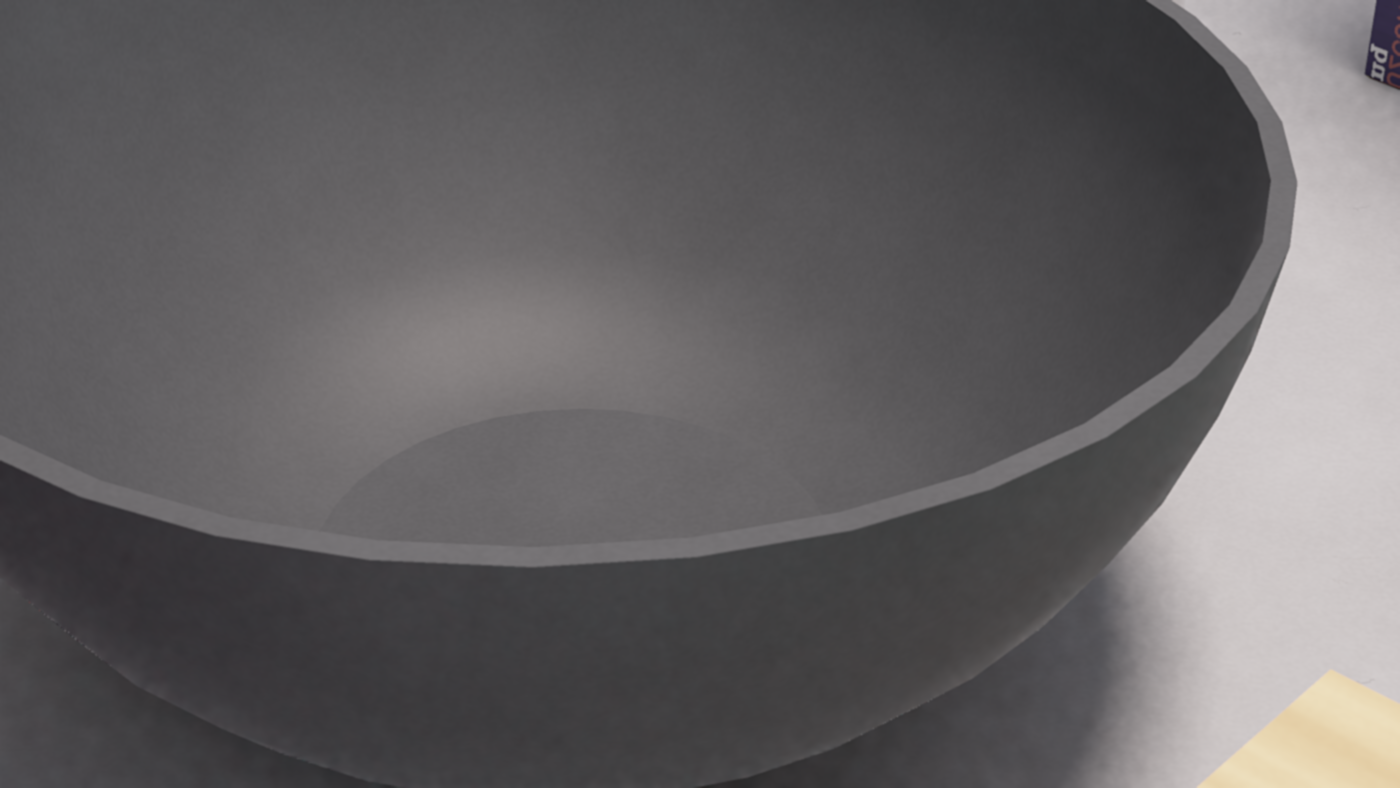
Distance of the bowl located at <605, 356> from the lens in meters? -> 0.376 m
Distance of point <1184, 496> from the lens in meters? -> 0.359 m
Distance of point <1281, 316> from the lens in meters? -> 0.398 m
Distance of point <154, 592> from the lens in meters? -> 0.248 m
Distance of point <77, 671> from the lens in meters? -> 0.326 m
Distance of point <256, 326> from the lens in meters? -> 0.364 m
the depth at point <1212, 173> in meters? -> 0.319 m
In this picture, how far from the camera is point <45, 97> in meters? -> 0.345 m
